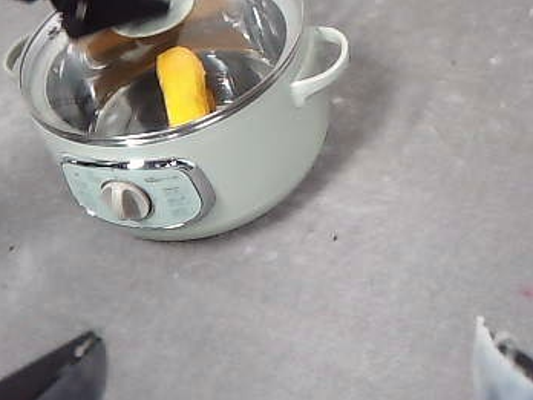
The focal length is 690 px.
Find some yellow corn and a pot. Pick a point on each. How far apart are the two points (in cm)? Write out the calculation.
Yellow corn: at (189, 98), depth ≈ 59.2 cm
Pot: at (158, 178), depth ≈ 50.3 cm
Difference in the image plane ≈ 7.4 cm
Depth difference = 59.2 - 50.3 = 8.9 cm
Straight-line distance = √(difference in the image plane² + depth difference²) = √(7.4² + 8.9²) = 11.6 cm
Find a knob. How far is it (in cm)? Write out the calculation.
Location: (127, 201)
Edges: (103, 200), (149, 200)
Apparent size = 149 - 103 = 46 px
Actual size ≈ 3.6 cm
Depth = focal length × actual size / apparent size = 690 × 3.6 / 46 = 54.0 cm
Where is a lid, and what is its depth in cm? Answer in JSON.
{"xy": [91, 88], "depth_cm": 60.5}
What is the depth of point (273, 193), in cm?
56.1
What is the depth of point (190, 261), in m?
0.58
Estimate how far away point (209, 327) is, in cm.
54.1
